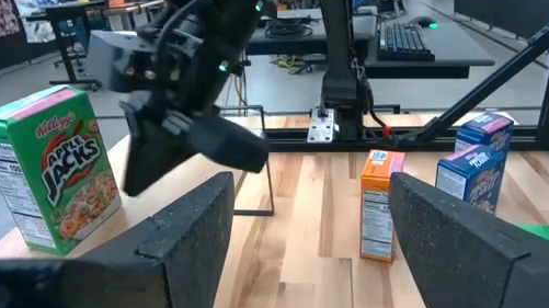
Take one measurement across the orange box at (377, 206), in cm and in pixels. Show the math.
Physical size ≈ 13.4 cm
Edge pixels: (372, 257), (384, 152)
Apparent size = sqrt((384 - 372)^2 + (257 - 152)^2) = 106 px
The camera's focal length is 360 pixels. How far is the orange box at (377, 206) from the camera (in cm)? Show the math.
Depth = focal length * physical size / apparent size = 360 * 13.4 / 106 = 45.5 cm
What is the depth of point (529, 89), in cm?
309.8
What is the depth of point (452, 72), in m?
0.997
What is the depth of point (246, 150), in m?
0.258
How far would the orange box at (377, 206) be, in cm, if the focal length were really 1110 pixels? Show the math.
Depth = focal length * physical size / apparent size = 1110 * 13.4 / 106 = 140.3 cm
